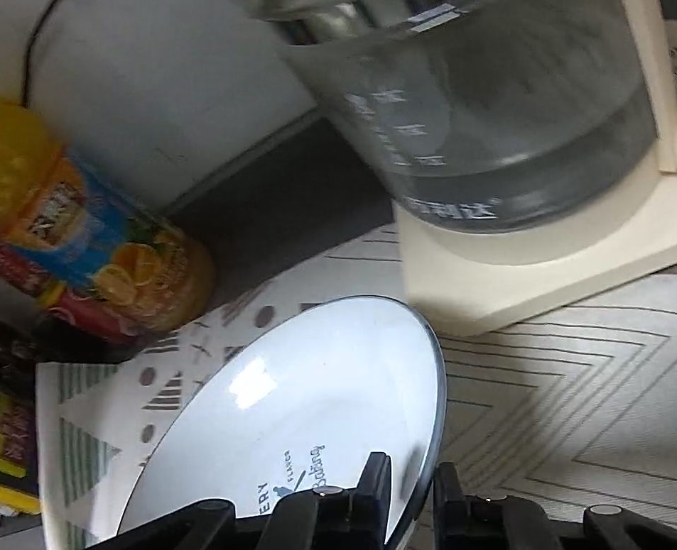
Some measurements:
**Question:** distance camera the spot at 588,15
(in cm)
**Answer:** 14.4 cm

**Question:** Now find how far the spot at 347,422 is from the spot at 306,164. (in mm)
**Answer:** 236 mm

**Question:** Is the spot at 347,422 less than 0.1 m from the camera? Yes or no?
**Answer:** no

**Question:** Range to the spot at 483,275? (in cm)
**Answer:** 24.6 cm

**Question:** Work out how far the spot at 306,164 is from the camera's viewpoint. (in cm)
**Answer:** 38.0 cm

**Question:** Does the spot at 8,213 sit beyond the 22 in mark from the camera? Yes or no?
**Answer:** no

